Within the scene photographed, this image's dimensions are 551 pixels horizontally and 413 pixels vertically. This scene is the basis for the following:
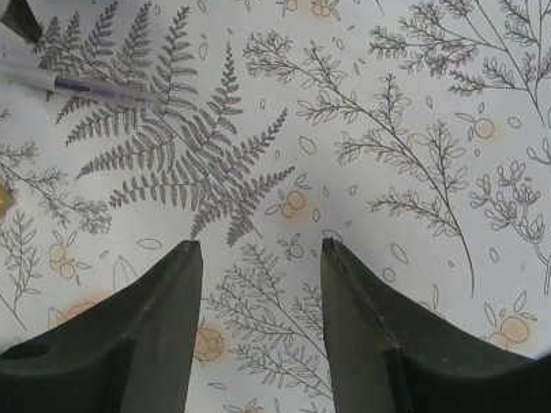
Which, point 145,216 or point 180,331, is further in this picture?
point 145,216

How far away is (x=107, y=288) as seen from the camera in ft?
0.883

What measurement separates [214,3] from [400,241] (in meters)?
0.146

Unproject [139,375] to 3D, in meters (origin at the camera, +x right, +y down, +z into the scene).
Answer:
(-0.020, 0.025, 0.079)

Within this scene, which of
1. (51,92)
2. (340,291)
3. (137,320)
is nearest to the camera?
(137,320)

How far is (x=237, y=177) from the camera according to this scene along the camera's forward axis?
0.260 meters

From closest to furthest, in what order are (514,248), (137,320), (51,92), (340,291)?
(137,320) < (340,291) < (514,248) < (51,92)

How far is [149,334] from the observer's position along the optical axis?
0.086 metres

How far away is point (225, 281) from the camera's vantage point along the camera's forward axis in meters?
0.263

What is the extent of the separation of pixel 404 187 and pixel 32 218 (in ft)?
0.614

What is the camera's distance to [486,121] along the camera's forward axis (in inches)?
9.74

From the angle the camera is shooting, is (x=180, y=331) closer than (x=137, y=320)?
No

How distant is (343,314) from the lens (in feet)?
0.353

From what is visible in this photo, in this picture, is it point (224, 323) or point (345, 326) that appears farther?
point (224, 323)

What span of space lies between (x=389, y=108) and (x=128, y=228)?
0.459 ft

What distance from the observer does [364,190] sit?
0.254 metres

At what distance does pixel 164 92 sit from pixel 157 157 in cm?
3.3

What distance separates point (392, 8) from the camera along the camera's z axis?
0.821 feet

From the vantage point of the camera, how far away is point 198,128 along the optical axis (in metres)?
0.262

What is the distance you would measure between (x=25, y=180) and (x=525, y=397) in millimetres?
276

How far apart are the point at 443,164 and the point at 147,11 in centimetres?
16.3

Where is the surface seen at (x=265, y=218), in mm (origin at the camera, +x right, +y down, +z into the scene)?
(-5, 6, 260)

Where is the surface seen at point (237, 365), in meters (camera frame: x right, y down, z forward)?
(-0.018, 0.077, 0.263)
